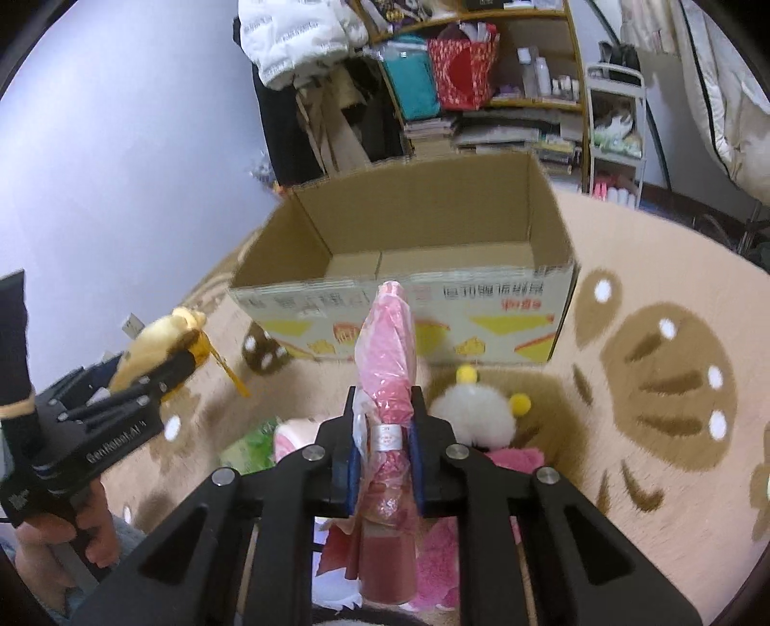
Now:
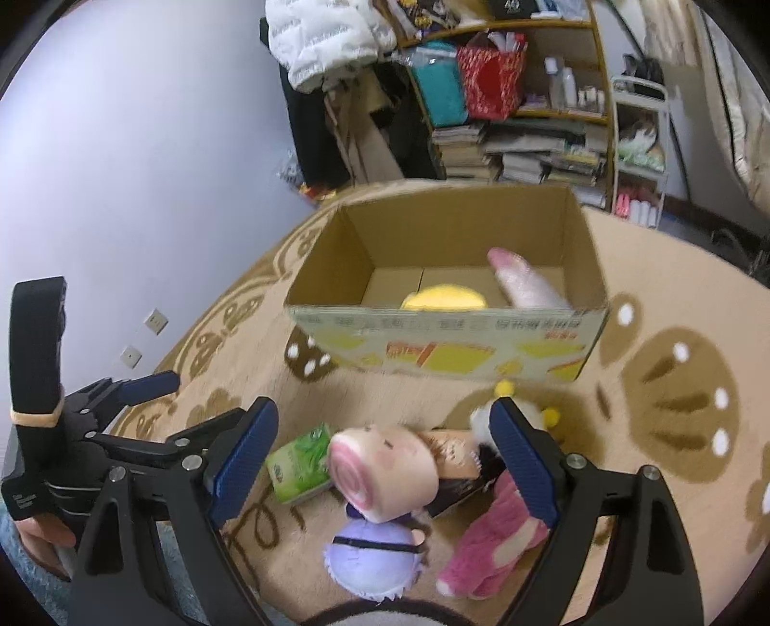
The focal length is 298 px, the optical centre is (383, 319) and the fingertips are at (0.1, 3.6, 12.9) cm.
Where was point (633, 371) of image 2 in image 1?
[614, 351]
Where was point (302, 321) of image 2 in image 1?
[247, 307]
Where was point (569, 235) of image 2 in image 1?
[533, 203]
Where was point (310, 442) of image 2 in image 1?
[262, 437]
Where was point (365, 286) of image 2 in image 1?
[323, 273]
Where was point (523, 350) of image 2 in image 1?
[482, 325]
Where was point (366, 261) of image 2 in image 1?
[321, 247]
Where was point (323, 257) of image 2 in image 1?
[272, 242]
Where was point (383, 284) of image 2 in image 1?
[340, 269]
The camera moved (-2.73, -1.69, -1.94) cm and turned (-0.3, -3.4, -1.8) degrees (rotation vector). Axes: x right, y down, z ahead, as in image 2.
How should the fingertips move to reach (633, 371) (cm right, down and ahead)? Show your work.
Match in image 1: (614, 351)
Lens distortion: too large to triangulate
Estimated depth ≈ 19.6 cm
Right of the camera ≈ 22.6 cm
Down from the camera ≈ 4.7 cm
Offset = (right, down, depth) - fingertips = (22.6, 4.7, 19.6) - (0.1, 3.6, 12.9) = (22.5, 1.1, 6.7) cm
Between the fingers? no
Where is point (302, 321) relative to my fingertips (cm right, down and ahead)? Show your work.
Match in image 1: (247, 307)
Lens distortion: too large to triangulate
Estimated depth ≈ 24.3 cm
Right of the camera ≈ -6.8 cm
Down from the camera ≈ 0.1 cm
Offset = (right, down, depth) - fingertips = (-6.8, 0.1, 24.3) - (0.1, 3.6, 12.9) = (-6.9, -3.5, 11.4) cm
Between the fingers? no
